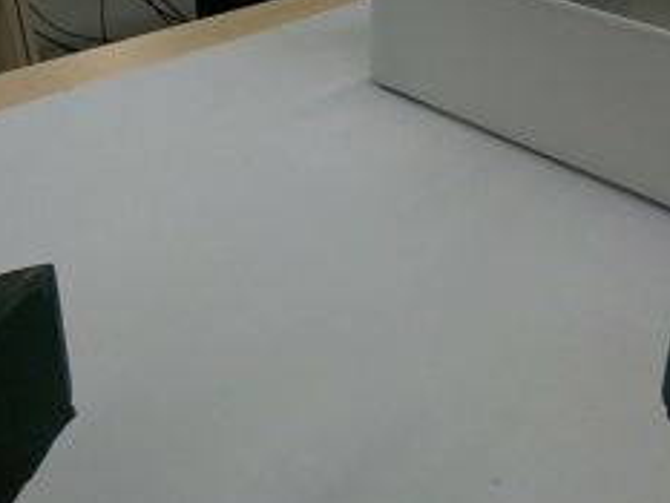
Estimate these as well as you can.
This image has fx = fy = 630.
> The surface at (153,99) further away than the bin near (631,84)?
Yes.
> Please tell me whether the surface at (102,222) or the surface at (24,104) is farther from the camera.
surface at (24,104)
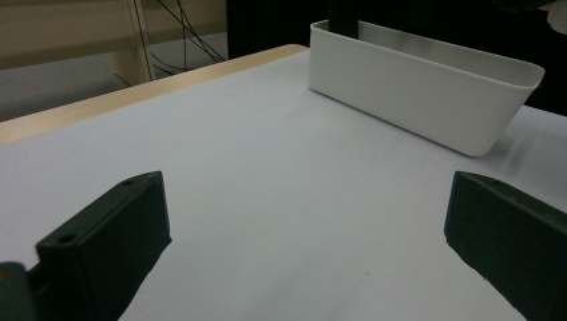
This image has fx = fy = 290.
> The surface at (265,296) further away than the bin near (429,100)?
No.
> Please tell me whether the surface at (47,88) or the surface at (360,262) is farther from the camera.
surface at (47,88)
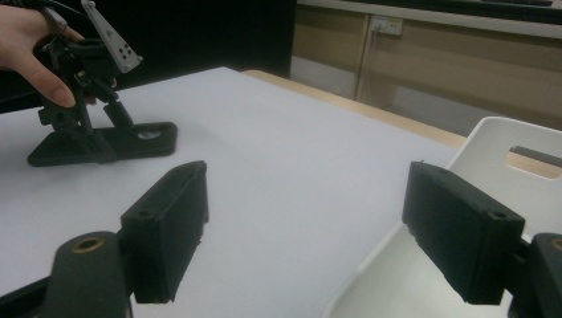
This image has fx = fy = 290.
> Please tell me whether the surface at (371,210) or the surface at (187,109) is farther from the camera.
surface at (187,109)
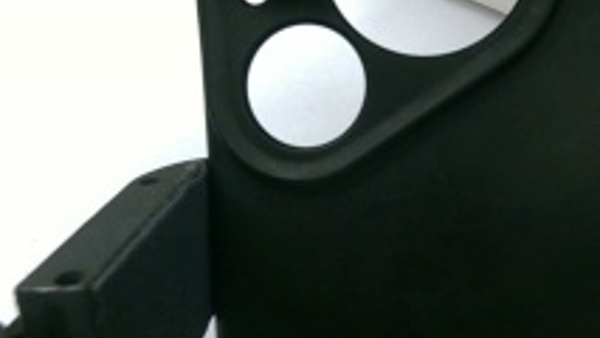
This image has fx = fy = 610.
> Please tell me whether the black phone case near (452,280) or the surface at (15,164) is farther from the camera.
surface at (15,164)
